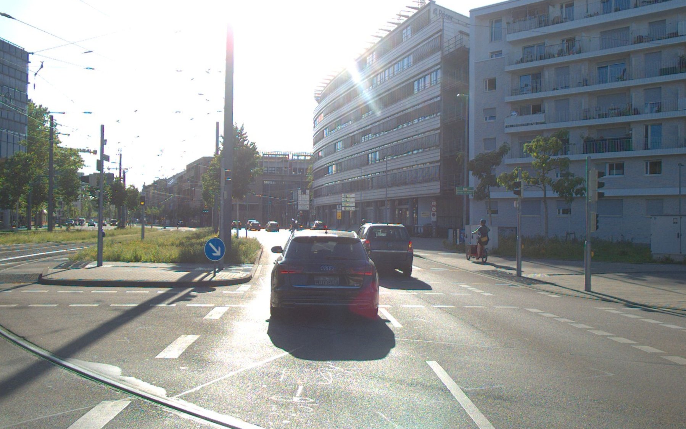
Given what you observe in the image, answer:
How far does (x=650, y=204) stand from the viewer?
163 ft

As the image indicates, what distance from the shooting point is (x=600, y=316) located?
1197 centimetres

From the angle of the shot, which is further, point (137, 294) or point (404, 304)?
point (137, 294)

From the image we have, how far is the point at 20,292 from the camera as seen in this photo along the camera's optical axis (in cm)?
1397

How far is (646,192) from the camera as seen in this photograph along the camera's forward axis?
162ft

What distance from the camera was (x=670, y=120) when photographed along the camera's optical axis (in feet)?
157

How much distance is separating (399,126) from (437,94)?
10458mm

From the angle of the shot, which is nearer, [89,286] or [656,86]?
[89,286]

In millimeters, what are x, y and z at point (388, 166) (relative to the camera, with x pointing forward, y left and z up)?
(77375, -5808, 5723)

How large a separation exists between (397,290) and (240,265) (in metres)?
8.89

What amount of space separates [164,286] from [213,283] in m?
1.41

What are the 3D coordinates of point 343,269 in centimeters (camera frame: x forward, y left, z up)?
(958, -1, -81)

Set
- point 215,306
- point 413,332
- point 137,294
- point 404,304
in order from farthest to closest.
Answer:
point 137,294 > point 404,304 > point 215,306 > point 413,332

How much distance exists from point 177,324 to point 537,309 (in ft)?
24.3

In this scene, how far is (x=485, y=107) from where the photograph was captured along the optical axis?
194 ft

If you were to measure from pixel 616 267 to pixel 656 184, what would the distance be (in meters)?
28.5

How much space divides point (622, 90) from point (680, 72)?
14.4ft

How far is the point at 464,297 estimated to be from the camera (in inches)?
586

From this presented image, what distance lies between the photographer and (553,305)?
13.7 meters

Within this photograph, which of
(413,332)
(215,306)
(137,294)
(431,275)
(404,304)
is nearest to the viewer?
(413,332)

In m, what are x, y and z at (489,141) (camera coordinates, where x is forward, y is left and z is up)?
(58.87, -14.07, 6.67)

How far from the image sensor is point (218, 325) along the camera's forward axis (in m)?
9.50

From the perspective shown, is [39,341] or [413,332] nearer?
[39,341]
